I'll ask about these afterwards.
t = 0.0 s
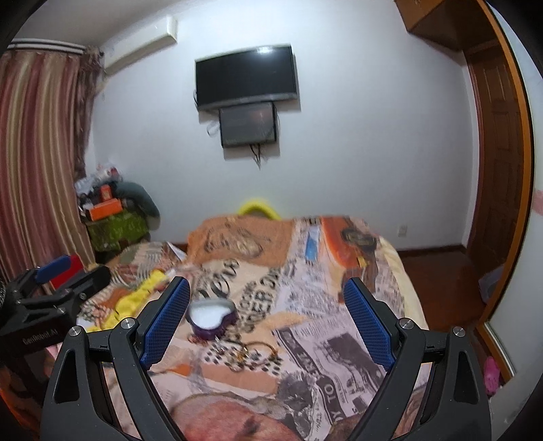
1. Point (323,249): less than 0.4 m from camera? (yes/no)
No
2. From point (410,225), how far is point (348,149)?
0.86 m
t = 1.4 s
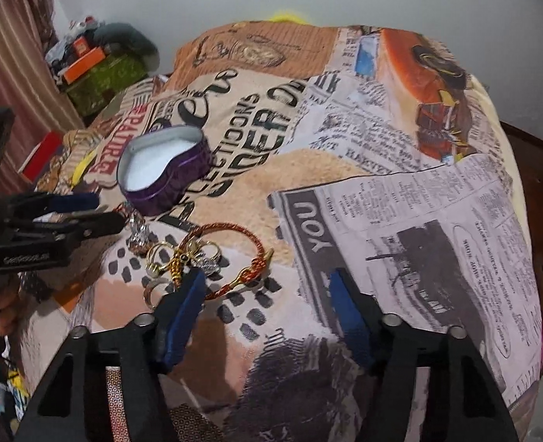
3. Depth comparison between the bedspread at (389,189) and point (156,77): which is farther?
Point (156,77)
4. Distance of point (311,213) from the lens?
0.17 m
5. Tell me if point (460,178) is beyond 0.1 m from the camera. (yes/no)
Yes
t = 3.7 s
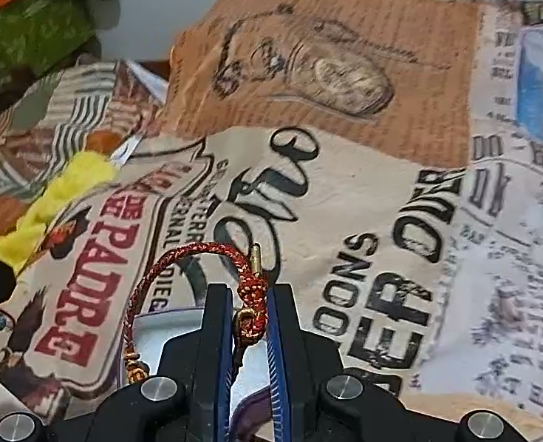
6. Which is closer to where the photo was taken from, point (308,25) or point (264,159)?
Point (264,159)
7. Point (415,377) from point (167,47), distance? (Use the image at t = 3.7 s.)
1.61 m
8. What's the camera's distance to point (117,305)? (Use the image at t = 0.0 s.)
0.51 m
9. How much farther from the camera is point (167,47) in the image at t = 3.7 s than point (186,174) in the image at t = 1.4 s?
1.38 m
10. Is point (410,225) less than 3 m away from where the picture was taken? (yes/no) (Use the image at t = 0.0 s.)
Yes
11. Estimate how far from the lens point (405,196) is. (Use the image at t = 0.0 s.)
1.42 m
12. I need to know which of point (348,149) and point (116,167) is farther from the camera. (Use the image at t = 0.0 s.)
Point (116,167)
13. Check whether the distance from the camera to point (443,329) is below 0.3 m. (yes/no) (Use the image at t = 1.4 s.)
Yes
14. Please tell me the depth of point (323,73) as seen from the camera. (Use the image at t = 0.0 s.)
1.20 m
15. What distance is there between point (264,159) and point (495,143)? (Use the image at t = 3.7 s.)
0.22 m
